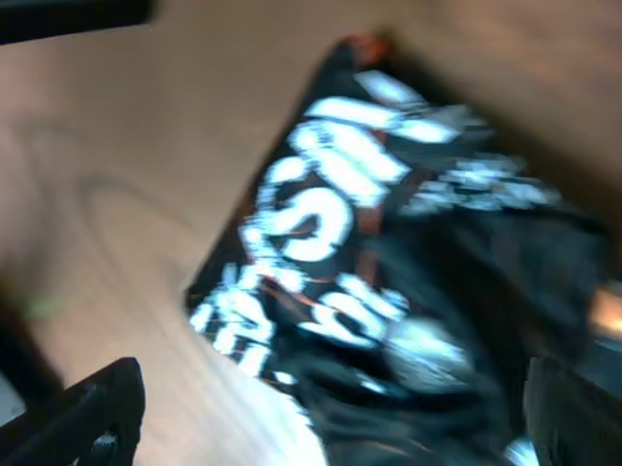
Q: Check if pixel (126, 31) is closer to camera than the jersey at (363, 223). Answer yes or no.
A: no
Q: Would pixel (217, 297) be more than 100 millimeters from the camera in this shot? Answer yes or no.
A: yes
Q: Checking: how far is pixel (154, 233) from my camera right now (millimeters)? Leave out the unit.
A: 314
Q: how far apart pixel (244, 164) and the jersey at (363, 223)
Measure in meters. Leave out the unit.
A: 0.111
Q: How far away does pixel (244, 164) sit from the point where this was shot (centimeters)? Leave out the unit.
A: 27.5
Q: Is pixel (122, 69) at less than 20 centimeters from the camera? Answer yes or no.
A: no
